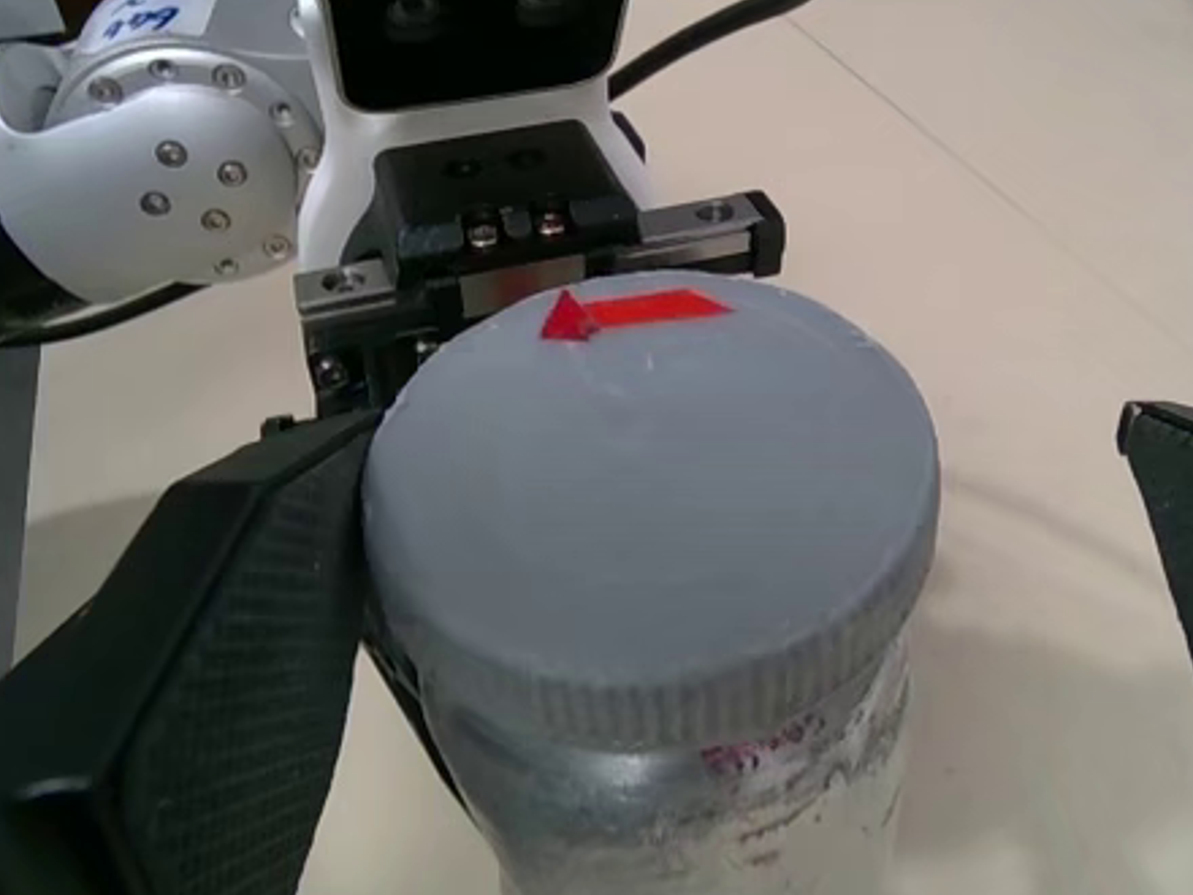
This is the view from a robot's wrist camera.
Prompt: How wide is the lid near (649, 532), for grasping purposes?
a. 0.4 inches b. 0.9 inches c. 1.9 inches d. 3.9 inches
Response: c

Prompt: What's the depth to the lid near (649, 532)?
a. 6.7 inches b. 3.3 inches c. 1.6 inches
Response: b

